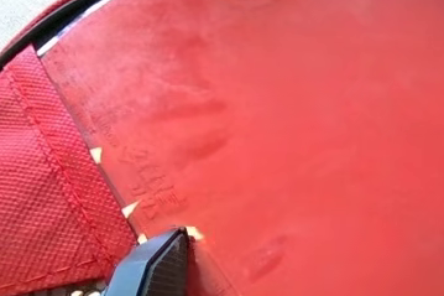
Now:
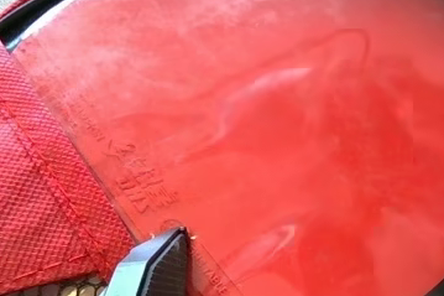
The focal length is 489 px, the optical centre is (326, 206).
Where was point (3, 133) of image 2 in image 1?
[26, 139]
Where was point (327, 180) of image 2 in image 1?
[338, 185]
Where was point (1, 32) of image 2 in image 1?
[34, 39]
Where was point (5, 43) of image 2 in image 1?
[37, 50]
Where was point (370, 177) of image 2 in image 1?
[385, 182]
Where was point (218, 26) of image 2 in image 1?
[237, 24]
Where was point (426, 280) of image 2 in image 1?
[437, 295]
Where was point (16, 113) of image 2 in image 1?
[40, 119]
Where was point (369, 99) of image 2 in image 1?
[390, 98]
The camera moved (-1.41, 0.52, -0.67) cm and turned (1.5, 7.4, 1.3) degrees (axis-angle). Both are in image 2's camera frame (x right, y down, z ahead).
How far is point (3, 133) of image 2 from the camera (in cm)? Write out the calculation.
In image 1: (26, 139)
Lens distortion: too large to triangulate
Estimated depth ≈ 13.7 cm
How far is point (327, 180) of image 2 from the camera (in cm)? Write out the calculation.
In image 1: (338, 185)
Lens distortion: small
Without the rotation = (338, 185) rotated by (-1.5, -7.4, -1.3) degrees = (274, 198)
Disparity in x = 274 − 327 = -53 px
Pixels from centre = 274 − 326 = -52 px
Depth = (focal length × move right − pixels from centre × move ahead) ÷ disparity = (489 × (-1.41) − (-52) × (-0.67)) ÷ (-53) = (-689.49 − 34.84) ÷ (-53) = -724.33 ÷ (-53) = 13.7 cm
